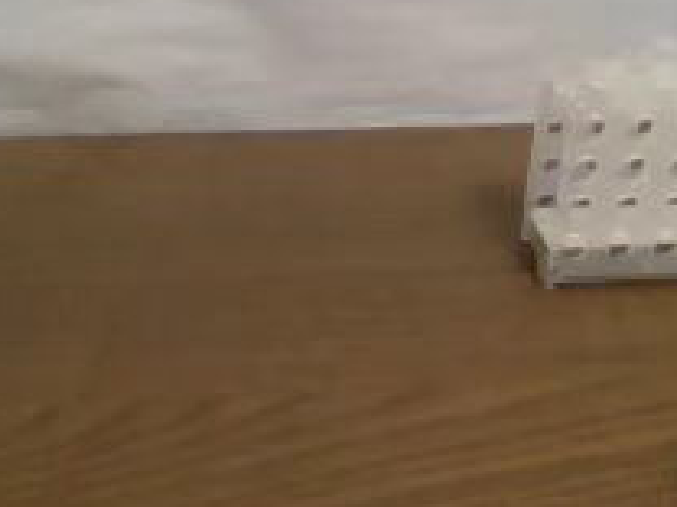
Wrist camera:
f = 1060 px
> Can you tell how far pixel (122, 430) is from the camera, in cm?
39.5 cm from the camera.
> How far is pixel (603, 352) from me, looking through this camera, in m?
It's 0.450 m away.
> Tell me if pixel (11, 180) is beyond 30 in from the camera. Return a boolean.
False
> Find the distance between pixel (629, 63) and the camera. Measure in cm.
Looks like 48.7 cm.
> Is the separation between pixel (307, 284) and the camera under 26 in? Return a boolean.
True
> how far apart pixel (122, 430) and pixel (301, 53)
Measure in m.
Around 0.299 m, point to point.
